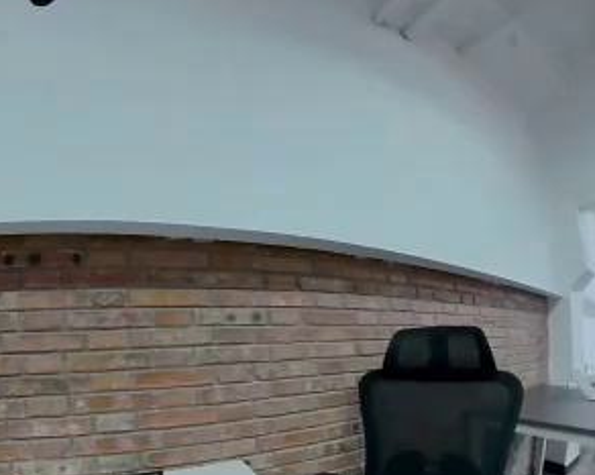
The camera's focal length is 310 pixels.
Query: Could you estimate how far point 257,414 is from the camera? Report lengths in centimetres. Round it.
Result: 81 cm.
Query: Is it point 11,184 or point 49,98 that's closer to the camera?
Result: Point 11,184.
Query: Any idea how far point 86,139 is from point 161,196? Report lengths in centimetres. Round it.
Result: 26 cm.
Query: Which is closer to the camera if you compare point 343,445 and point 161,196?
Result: Point 161,196.
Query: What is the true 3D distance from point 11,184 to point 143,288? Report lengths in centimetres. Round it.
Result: 44 cm.
